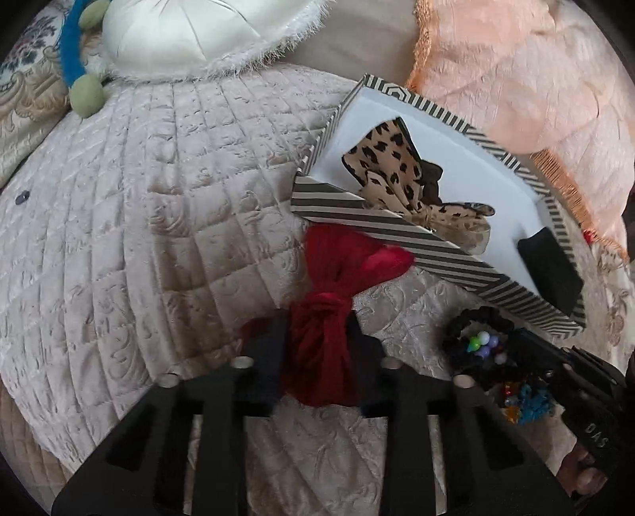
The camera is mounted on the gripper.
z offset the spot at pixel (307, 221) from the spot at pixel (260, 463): 7.6 cm
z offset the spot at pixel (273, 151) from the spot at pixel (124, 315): 8.3 cm
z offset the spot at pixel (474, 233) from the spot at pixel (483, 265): 3.5 cm
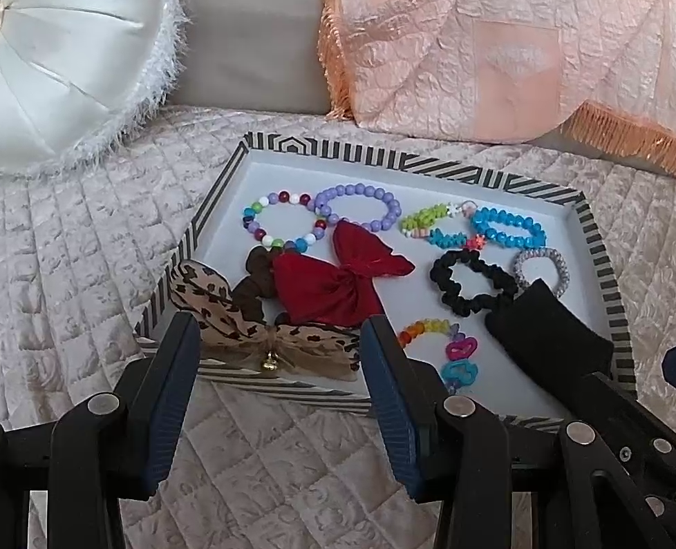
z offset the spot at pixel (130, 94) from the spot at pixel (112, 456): 28.7 cm
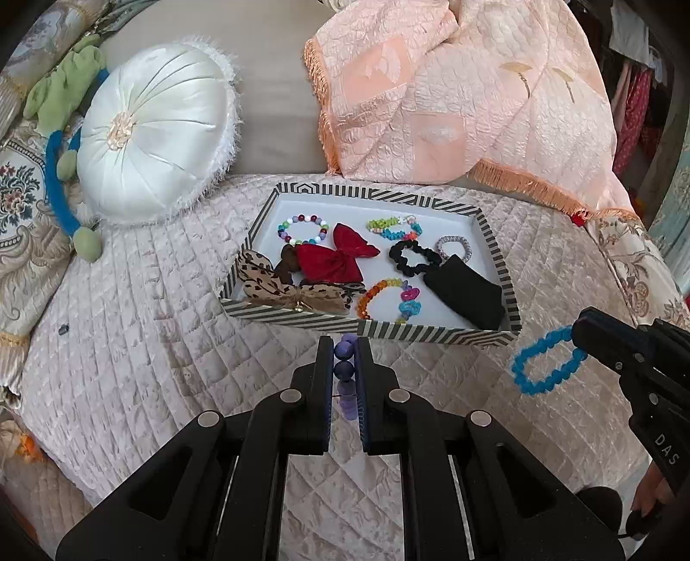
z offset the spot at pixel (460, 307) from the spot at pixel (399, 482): 10.6 cm
